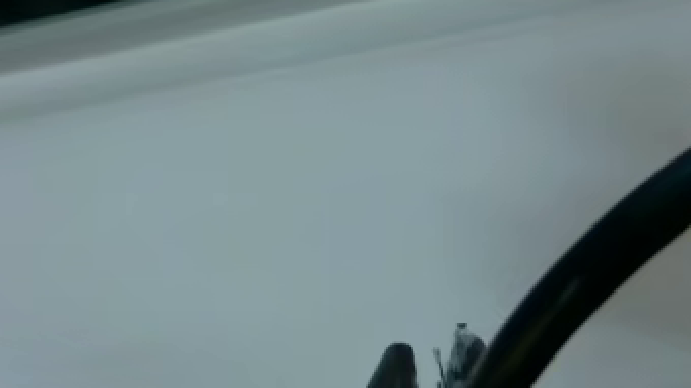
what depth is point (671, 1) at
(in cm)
Depth: 27.0 centimetres.
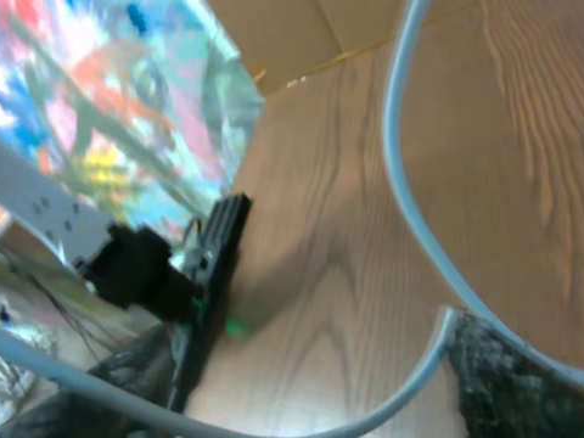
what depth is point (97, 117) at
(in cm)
Depth: 107.4 centimetres.
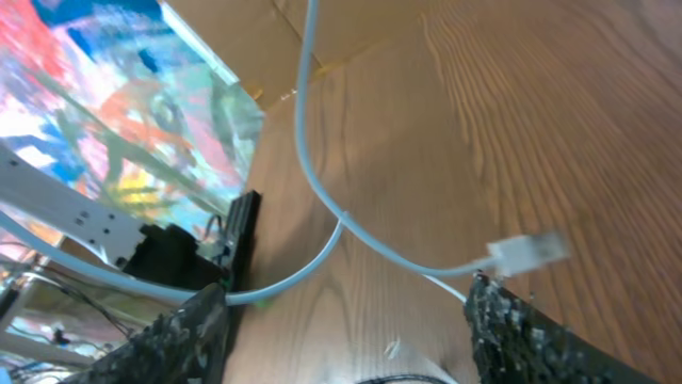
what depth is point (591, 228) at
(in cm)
Depth: 30.5 centimetres.
